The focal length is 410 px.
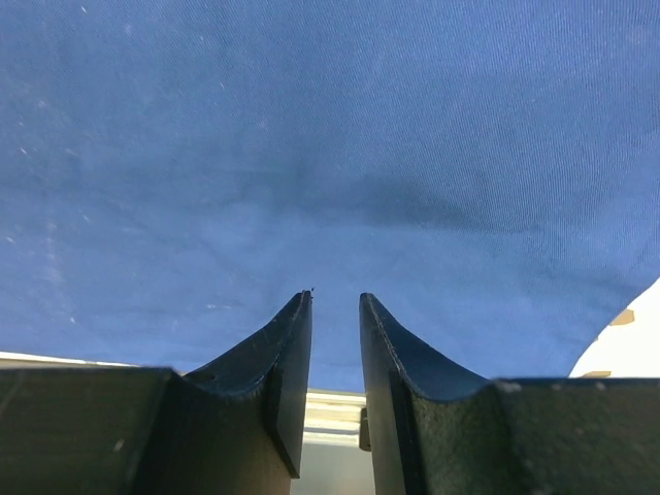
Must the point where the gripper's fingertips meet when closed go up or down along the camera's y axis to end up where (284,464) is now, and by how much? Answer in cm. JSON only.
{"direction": "down", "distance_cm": 2.7}

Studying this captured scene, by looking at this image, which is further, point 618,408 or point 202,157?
point 202,157

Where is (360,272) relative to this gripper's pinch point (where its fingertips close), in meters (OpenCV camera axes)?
(0.012, -0.009, 0.049)

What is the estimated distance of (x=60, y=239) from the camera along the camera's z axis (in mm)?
199

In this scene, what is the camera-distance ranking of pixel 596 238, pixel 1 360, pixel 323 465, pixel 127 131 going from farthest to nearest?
pixel 323 465 → pixel 1 360 → pixel 596 238 → pixel 127 131

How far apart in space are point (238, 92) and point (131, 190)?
69 mm

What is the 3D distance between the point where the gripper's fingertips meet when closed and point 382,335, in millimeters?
52

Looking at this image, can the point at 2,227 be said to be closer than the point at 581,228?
No

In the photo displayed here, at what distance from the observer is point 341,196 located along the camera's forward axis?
0.16 meters

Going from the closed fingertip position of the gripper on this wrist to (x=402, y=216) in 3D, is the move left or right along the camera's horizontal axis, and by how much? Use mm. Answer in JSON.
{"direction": "right", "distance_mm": 28}

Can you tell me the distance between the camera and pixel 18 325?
0.863ft

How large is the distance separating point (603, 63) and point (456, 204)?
6.5 cm

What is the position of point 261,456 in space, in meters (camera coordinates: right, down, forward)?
(-0.012, 0.032, 0.063)

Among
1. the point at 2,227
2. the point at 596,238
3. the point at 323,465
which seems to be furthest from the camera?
the point at 323,465

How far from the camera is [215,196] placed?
168 millimetres

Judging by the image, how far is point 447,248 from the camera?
18.1cm

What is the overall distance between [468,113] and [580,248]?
0.08 metres

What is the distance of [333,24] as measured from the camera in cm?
11.9

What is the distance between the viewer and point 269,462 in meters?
0.07

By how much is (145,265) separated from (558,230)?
0.641ft

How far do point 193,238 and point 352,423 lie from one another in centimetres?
22.2

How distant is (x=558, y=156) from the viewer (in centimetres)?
14.3

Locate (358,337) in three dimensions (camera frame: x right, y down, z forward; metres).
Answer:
(0.012, 0.050, 0.241)

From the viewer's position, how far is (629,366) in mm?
251

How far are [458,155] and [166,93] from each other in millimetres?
103

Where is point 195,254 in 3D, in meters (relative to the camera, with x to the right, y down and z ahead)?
(-0.070, 0.000, 0.198)
